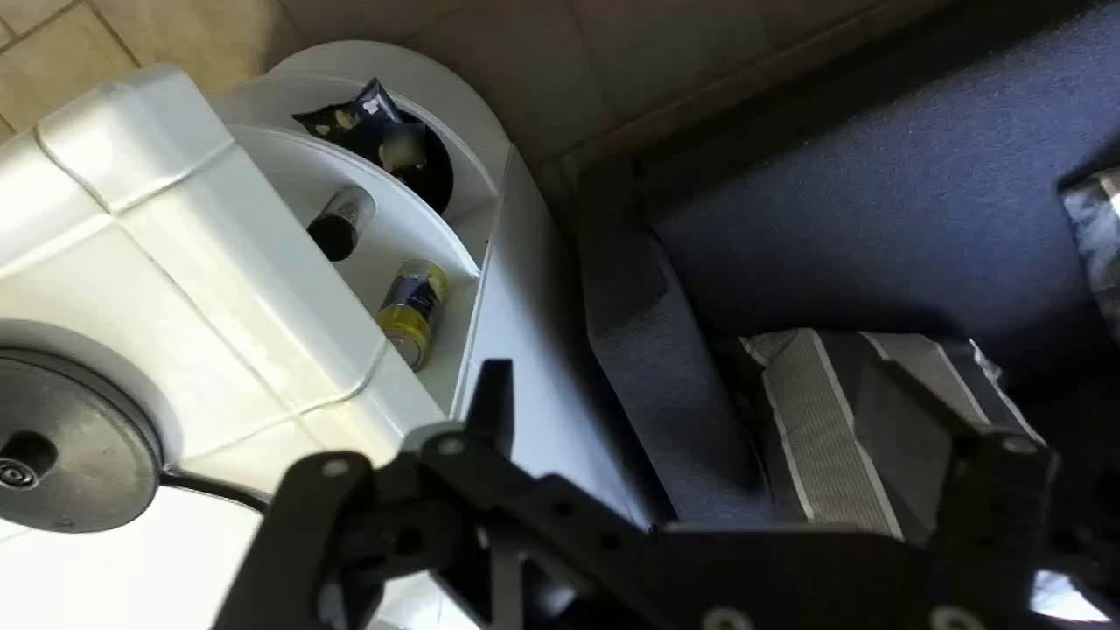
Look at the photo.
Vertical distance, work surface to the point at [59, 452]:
2.0 centimetres
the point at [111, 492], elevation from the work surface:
2.1 centimetres
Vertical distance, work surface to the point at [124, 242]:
0.0 centimetres
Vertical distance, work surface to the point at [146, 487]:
2.0 centimetres
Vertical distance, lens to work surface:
32.5 centimetres
